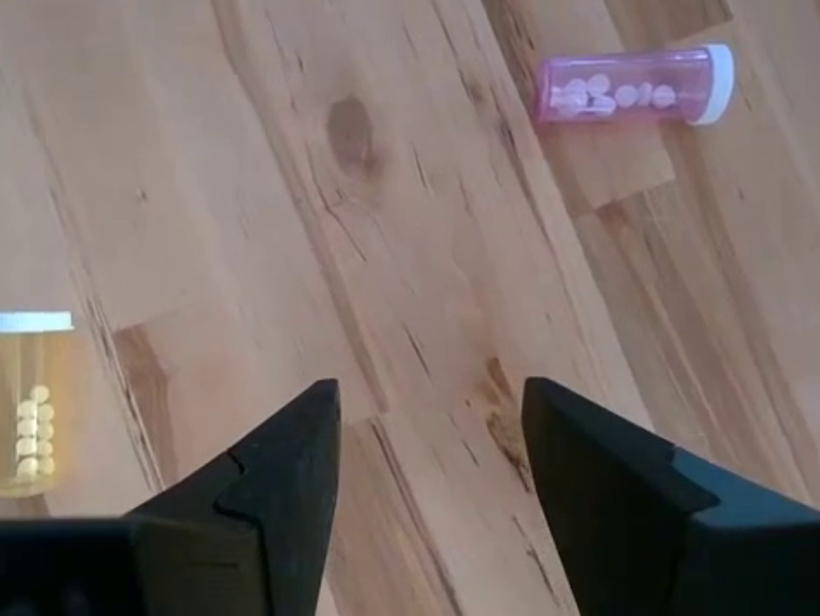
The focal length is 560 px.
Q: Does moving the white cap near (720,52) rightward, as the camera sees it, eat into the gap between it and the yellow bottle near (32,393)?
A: no
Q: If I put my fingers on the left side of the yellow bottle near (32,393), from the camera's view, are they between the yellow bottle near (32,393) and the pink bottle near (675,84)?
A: no
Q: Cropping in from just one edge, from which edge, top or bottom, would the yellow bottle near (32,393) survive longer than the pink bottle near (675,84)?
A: top
